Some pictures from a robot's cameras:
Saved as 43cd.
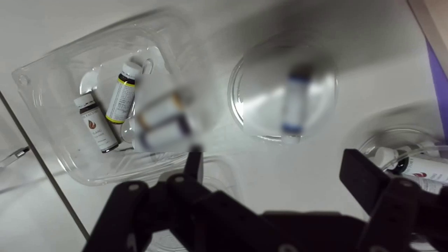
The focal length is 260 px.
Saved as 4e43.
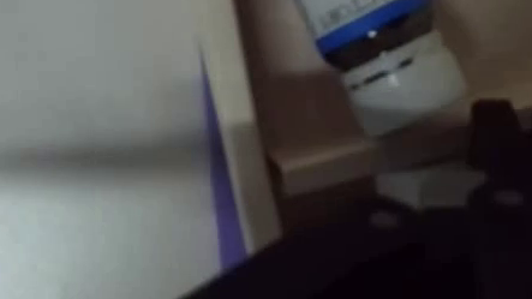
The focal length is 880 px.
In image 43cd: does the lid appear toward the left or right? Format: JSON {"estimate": "left"}
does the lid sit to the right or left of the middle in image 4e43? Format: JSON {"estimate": "right"}
